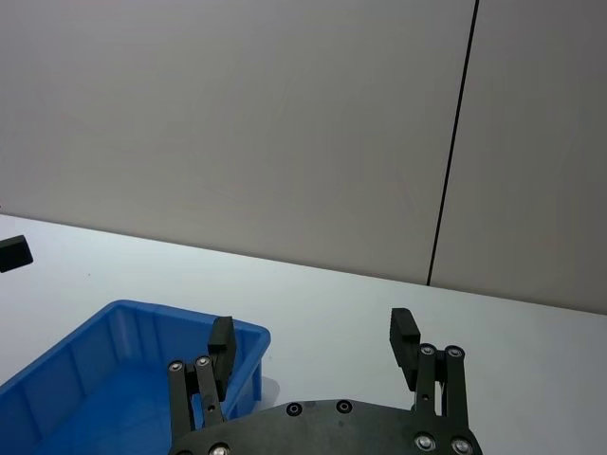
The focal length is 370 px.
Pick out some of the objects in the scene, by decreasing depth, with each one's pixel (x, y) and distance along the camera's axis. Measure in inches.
1. blue plastic bin: [102, 390], 14.4 in
2. black plastic part: [404, 332], 5.4 in
3. black plastic part: [222, 341], 5.3 in
4. black plastic part: [319, 427], 3.3 in

